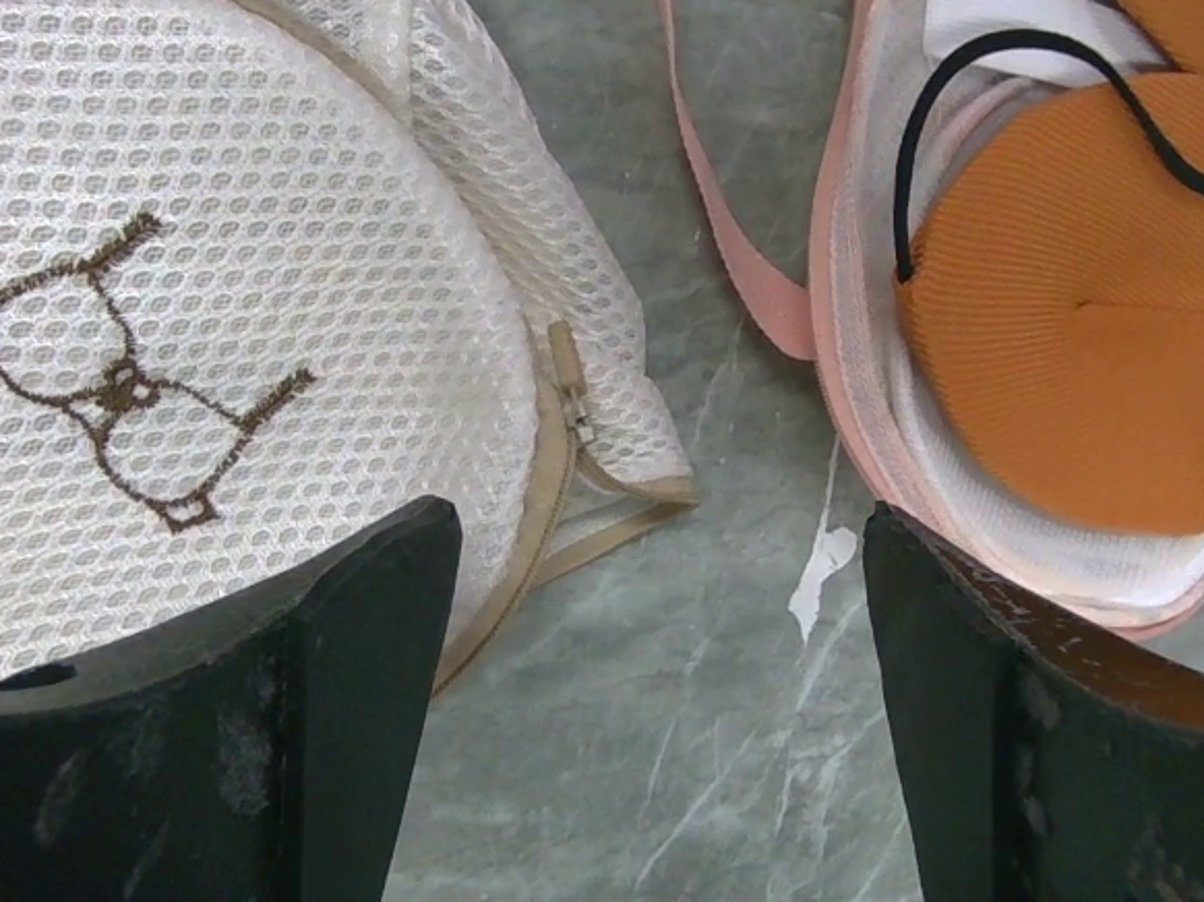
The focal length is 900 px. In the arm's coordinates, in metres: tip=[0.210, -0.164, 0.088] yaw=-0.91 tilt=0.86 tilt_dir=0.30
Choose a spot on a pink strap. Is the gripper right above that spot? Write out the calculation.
Pink strap: at (778, 307)
Where the gripper would land: (592, 475)
Offset right in the image ≈ 0.052 m
Offset up in the image ≈ 0.036 m
Image right, in the arm's axes = (cos(yaw), sin(yaw)) = (cos(-0.91), sin(-0.91)) = (0.614, -0.790)
Image up, in the arm's axes = (-sin(yaw), cos(yaw)) = (0.790, 0.614)
Move = offset right · image right + offset up · image up = 0.052 · (0.614, -0.790) + 0.036 · (0.790, 0.614) = (0.060, -0.019) m
New position = tip + move = (0.210, -0.164) + (0.060, -0.019) = (0.270, -0.183) m
Distance to move = √(0.060² + (-0.019)²) = 0.063 m
Lined up (within 0.02 m)? 0.063 ≥ 0.02, so no
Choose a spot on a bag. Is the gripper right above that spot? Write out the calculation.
Bag: at (230, 307)
Where the gripper would land: (592, 475)
Offset right in the image ≈ -0.068 m
Offset up in the image ≈ 0.035 m
Image right, in the arm's axes = (cos(yaw), sin(yaw)) = (cos(-0.91), sin(-0.91)) = (0.614, -0.790)
Image up, in the arm's axes = (-sin(yaw), cos(yaw)) = (0.790, 0.614)
Move = offset right · image right + offset up · image up = -0.068 · (0.614, -0.790) + 0.035 · (0.790, 0.614) = (-0.014, 0.075) m
New position = tip + move = (0.210, -0.164) + (-0.014, 0.075) = (0.196, -0.089) m
Distance to move = √((-0.014)² + 0.075²) = 0.076 m
Lined up (within 0.02 m)? 0.076 ≥ 0.02, so no
